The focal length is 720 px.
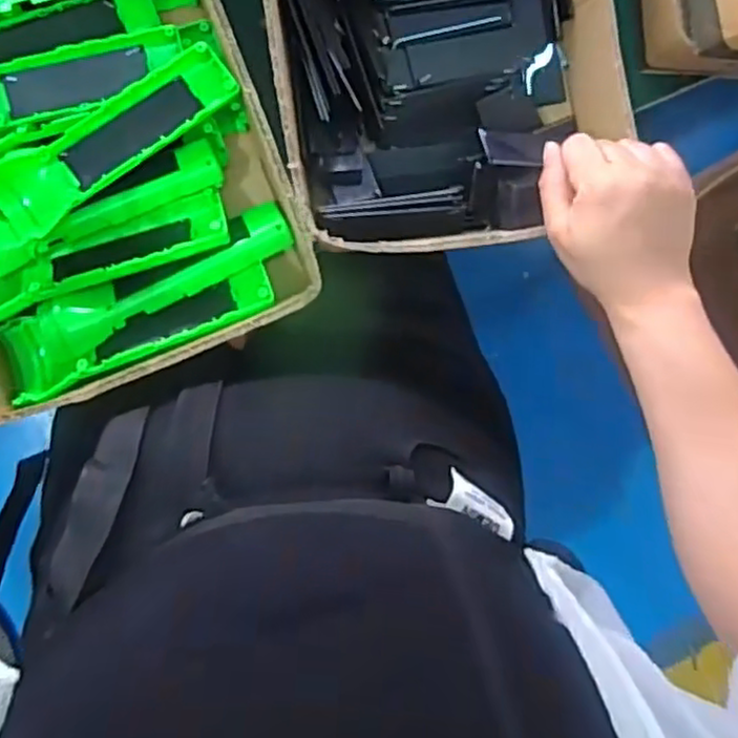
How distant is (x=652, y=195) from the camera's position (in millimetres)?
394

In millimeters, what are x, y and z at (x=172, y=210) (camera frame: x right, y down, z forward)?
(-131, -110, 462)

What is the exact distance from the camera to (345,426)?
0.420 metres

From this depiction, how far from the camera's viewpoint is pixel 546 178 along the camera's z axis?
42.7 centimetres

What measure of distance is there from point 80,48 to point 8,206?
11.2 cm

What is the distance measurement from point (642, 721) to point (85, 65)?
0.449m

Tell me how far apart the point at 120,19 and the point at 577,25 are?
325 mm

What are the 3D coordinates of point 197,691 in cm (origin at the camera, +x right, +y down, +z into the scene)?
(-6.2, 10.8, 29.8)

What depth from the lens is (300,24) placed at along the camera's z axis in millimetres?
426

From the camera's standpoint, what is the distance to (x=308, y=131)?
45.1cm

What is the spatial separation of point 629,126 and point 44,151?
0.370 m

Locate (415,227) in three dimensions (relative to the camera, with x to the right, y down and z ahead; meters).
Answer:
(0.035, -0.114, 0.534)

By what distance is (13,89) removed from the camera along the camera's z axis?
1.419 feet

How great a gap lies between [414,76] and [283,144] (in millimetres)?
115

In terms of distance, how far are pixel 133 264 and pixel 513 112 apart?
0.269m

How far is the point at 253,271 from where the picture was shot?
46.7cm

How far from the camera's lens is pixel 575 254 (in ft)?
1.382

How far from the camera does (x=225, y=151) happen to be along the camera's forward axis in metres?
0.473
